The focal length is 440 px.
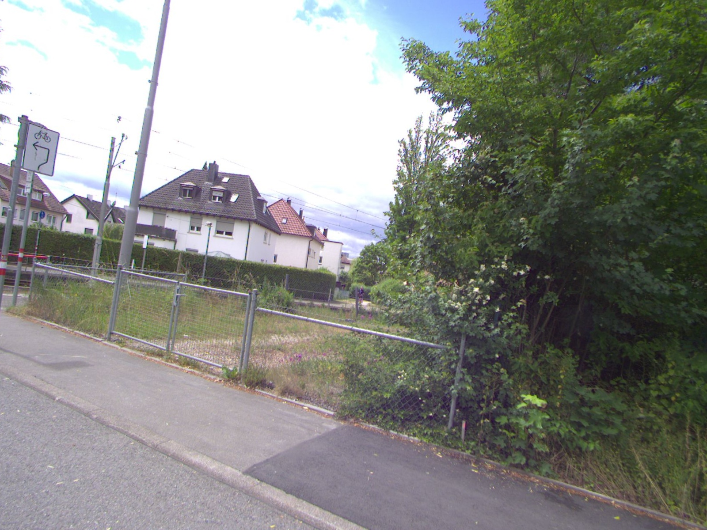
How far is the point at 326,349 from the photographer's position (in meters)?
8.83

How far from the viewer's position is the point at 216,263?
2919 centimetres

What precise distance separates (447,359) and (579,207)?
1.76 m

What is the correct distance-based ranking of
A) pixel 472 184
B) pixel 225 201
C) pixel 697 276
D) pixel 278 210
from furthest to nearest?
pixel 278 210
pixel 225 201
pixel 697 276
pixel 472 184

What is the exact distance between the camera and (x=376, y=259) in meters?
71.5

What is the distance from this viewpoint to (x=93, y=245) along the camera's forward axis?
24507 millimetres

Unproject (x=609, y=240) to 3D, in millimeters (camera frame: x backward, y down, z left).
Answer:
(-4295, -226, -2417)

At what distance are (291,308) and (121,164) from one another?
11284 mm

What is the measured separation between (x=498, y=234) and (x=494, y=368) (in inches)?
55.3

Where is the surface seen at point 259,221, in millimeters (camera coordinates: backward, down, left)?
(-39848, -3806, 8691)

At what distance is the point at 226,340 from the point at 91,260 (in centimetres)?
2046

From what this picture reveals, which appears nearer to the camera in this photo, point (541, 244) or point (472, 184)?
point (541, 244)

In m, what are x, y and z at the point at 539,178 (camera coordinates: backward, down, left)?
(-3.97, -0.73, -1.63)

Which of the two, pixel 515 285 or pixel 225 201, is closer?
pixel 515 285

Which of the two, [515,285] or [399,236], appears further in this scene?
[399,236]

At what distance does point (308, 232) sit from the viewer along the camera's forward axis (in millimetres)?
54729

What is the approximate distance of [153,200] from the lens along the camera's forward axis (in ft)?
133

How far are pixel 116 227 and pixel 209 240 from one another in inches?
1355

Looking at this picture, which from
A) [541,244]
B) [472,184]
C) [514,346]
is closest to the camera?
[541,244]

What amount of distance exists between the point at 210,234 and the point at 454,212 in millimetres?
37936

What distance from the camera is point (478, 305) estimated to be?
450cm

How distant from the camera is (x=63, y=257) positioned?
77.9 ft

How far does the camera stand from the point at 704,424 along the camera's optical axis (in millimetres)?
4193
